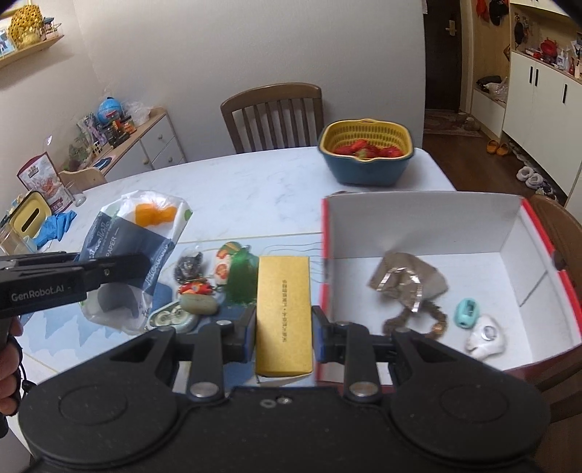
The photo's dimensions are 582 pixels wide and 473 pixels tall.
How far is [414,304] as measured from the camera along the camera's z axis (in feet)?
0.88

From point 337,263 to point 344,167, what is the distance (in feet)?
0.59

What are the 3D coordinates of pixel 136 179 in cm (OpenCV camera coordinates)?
(-45.3, -20.8, 72.0)

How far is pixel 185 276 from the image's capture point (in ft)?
1.24

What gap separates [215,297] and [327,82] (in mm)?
1124

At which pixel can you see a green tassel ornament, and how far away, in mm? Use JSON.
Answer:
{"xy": [236, 269], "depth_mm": 354}

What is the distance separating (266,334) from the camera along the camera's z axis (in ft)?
0.41

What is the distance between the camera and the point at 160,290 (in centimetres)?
40.6

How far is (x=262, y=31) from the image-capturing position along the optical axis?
89.8 centimetres

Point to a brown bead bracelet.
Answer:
(432, 320)

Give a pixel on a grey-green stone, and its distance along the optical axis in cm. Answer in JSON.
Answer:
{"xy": [198, 303], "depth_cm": 34.5}

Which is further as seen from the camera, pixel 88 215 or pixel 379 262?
pixel 88 215

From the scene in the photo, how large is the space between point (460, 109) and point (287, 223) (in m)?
3.12

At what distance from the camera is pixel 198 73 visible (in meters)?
1.05

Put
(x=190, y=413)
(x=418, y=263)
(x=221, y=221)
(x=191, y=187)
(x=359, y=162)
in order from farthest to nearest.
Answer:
1. (x=191, y=187)
2. (x=221, y=221)
3. (x=359, y=162)
4. (x=418, y=263)
5. (x=190, y=413)

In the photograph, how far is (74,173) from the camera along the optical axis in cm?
75.0

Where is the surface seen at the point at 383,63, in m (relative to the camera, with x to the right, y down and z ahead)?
(0.449, -0.845, 0.969)

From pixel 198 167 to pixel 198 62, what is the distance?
29.84 inches

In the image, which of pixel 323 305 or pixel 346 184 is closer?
pixel 323 305

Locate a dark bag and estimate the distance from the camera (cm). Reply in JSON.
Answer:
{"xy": [187, 265], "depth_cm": 38.5}

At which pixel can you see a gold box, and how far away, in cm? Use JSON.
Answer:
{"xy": [284, 312], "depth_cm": 13.0}

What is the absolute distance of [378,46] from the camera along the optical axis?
2.985 ft

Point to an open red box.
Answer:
(538, 239)
